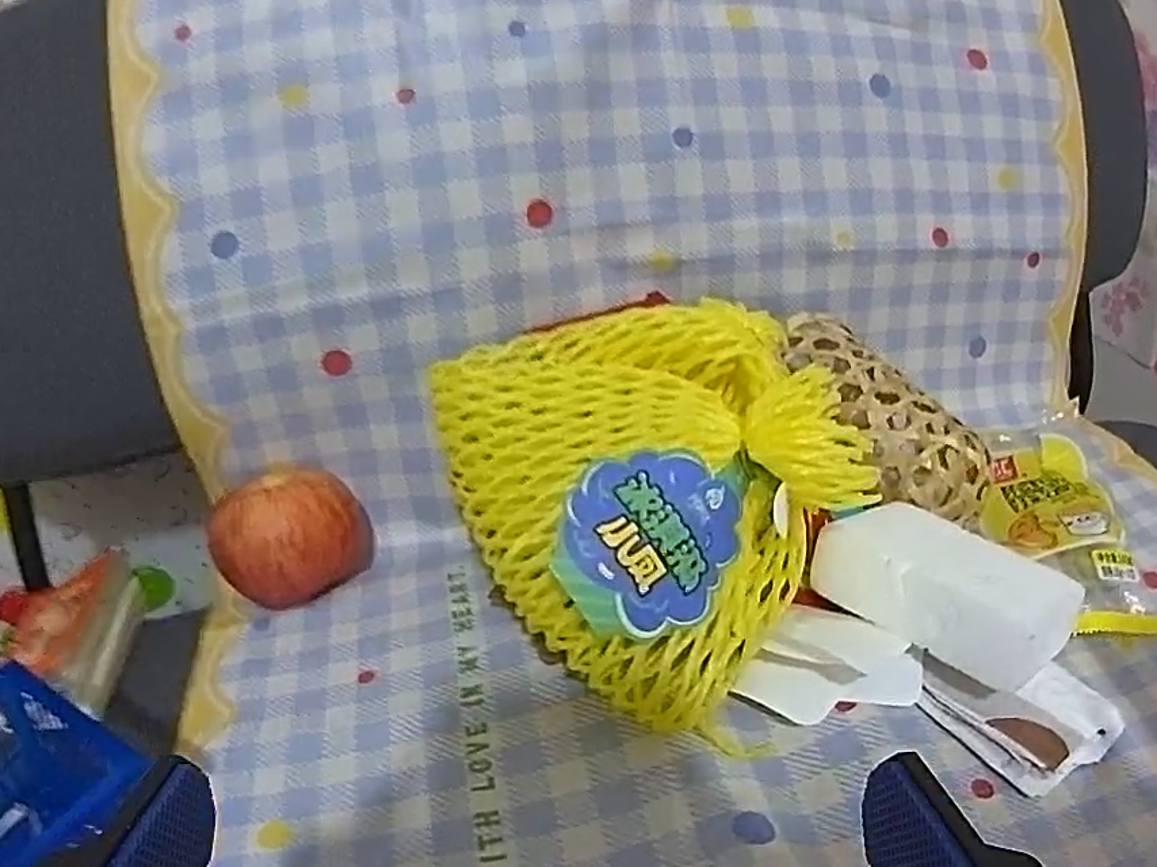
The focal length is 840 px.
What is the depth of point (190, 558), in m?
0.607
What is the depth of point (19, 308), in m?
0.368
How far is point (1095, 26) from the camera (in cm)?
39.6
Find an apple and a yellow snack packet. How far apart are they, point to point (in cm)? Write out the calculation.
Apple: at (291, 538), depth ≈ 40.0 cm
Yellow snack packet: at (1064, 501), depth ≈ 37.0 cm
Offset in the image plane ≈ 39.3 cm
Depth offset = 40.0 - 37.0 = 3.0 cm
Total distance = √(offset in the image plane² + depth offset²) = √(39.3² + 3.0²) = 39.4 cm
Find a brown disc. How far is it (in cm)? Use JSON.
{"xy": [1023, 732], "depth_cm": 27.0}
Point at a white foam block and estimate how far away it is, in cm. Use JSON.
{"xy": [942, 592], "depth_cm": 28.7}
